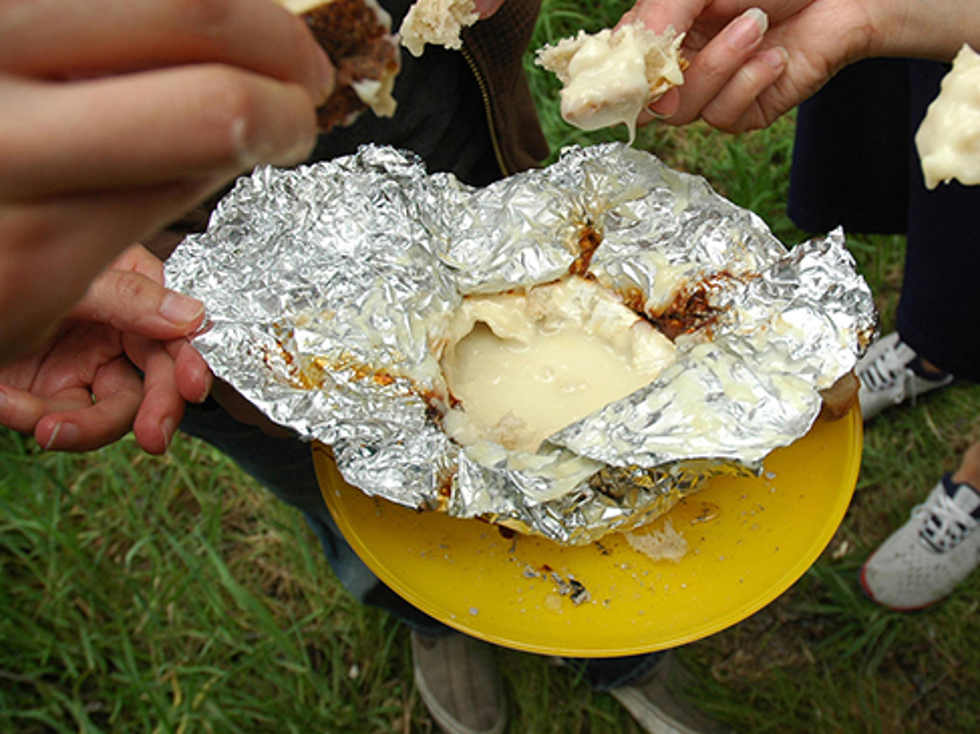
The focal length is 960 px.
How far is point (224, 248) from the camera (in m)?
0.417
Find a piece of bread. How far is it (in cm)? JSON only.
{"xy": [343, 35], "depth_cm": 30.3}
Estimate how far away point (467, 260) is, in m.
0.446
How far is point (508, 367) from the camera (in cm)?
44.4
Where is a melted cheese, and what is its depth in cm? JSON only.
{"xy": [544, 360], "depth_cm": 44.2}
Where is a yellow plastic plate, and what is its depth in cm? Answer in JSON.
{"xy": [608, 570], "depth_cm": 39.7}
